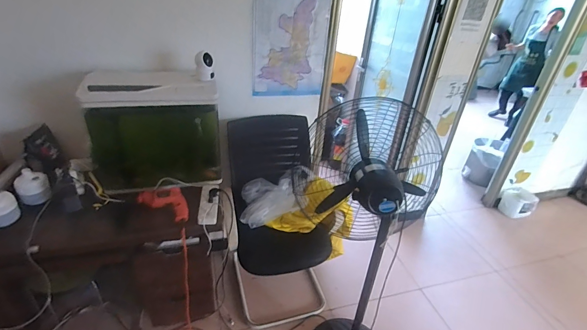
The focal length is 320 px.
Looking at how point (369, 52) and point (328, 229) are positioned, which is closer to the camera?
point (328, 229)

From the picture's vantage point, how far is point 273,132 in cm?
171.0

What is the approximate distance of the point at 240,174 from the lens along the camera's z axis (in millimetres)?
1670

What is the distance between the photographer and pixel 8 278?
3.961 feet

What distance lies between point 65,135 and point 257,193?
2.993ft

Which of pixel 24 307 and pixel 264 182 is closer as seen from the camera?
pixel 24 307

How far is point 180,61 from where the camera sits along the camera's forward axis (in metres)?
1.406

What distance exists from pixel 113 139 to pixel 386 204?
3.530ft

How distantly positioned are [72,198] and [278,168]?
3.066ft

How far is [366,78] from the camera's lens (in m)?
2.431

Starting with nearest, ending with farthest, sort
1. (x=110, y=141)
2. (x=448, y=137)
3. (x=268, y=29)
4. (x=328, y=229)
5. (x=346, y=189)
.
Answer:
(x=346, y=189) → (x=110, y=141) → (x=268, y=29) → (x=328, y=229) → (x=448, y=137)

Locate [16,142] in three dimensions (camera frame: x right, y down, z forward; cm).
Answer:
(-116.3, -9.6, 134.6)

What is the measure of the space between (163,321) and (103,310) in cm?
35.4

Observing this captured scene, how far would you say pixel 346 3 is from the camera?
2.634 meters

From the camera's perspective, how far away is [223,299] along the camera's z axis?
67.71 inches

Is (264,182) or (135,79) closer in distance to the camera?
(135,79)

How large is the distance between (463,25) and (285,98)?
109.1cm

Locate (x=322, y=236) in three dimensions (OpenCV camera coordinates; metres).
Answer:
(0.148, 0.364, 1.633)

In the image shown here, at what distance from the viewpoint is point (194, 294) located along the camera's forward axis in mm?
1435

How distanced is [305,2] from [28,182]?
4.374 feet

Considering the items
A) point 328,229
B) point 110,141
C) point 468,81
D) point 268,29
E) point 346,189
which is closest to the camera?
point 346,189

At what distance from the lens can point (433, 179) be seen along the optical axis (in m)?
2.328

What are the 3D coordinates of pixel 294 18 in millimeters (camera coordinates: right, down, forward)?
(6, -665, 1457)
